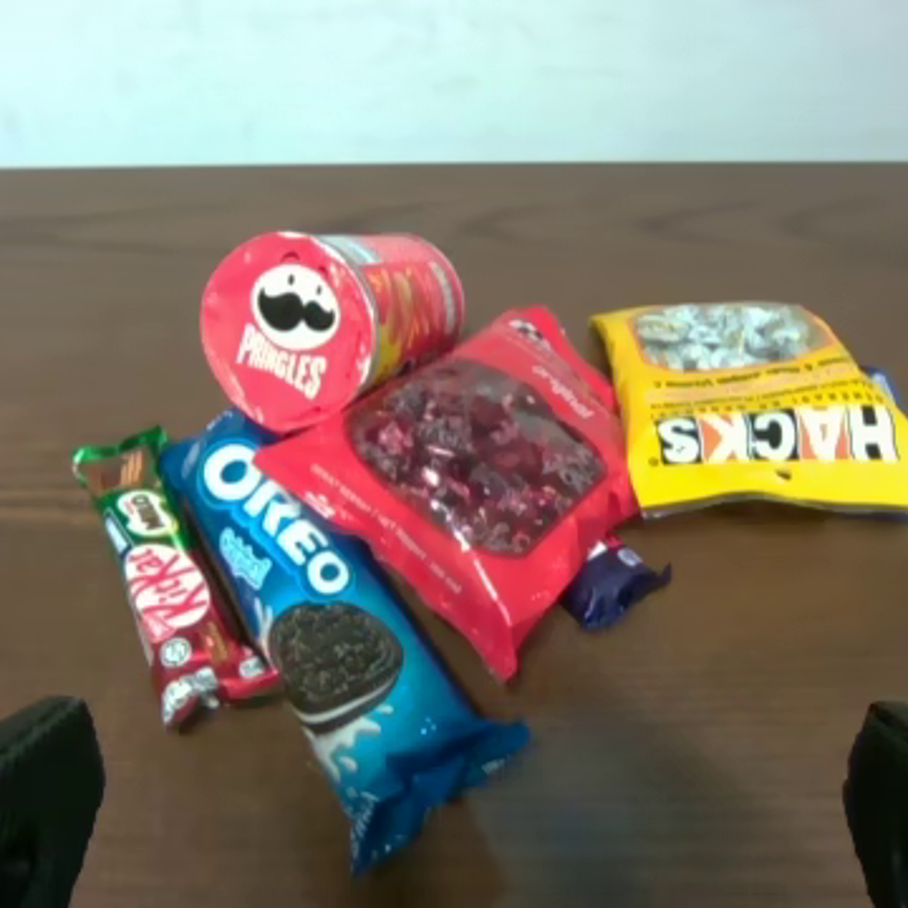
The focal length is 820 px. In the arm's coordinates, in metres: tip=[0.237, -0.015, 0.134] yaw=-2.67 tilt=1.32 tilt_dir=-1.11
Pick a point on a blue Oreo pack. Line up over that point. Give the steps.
Blue Oreo pack: pixel (407, 745)
Spot straight below the gripper: below the picture
Gap right in the picture ≈ -0.012 m
Gap up in the picture ≈ 0.061 m
Picture right, in the arm's axes = (cos(yaw), sin(yaw)) = (cos(-2.67), sin(-2.67)) = (-0.891, -0.454)
Picture up, in the arm's axes = (-sin(yaw), cos(yaw)) = (0.454, -0.891)
Move = gap right × picture right + gap up × picture up = -0.012 × (-0.891, -0.454) + 0.061 × (0.454, -0.891) = (0.038, -0.049) m
Goal = tip + move = (0.237, -0.015) + (0.038, -0.049) = (0.275, -0.064) m
Distance to move = √(0.038² + (-0.049)²) = 0.062 m
Lined up before moving (within 0.02 m)? 0.062 ≥ 0.02, so no
